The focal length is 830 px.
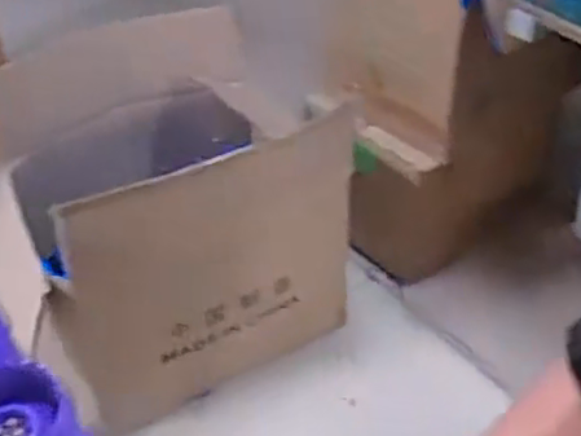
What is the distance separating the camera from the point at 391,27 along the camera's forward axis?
157.3cm

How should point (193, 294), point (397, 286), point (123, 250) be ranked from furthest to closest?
point (397, 286) → point (193, 294) → point (123, 250)

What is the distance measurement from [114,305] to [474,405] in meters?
0.670

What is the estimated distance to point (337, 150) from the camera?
1.286 meters

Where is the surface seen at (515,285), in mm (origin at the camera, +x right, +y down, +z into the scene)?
(460, 137, 1715)

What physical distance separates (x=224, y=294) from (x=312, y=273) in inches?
6.83

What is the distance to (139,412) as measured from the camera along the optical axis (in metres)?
1.448

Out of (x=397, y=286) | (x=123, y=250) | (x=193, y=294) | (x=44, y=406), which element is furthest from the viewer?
(x=397, y=286)

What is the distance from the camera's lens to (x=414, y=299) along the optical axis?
168.4 centimetres

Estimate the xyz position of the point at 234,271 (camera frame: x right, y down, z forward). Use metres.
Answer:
(-0.092, 0.087, 1.369)

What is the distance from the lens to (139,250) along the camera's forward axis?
1248mm

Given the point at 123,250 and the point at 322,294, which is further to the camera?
the point at 322,294

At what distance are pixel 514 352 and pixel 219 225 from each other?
0.649 m

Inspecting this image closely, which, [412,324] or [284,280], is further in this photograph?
[412,324]

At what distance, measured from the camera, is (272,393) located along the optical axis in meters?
1.505

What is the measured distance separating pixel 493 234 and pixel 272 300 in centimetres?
54.1

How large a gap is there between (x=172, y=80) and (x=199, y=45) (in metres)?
0.082

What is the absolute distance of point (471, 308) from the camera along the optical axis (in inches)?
65.29

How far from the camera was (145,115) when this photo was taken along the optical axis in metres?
1.576

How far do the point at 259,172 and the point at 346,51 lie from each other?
19.42 inches

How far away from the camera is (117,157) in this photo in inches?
64.00

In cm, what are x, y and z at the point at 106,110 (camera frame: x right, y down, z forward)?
(-34.8, -20.3, 154.8)

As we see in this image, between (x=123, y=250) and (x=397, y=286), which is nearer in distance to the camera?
(x=123, y=250)
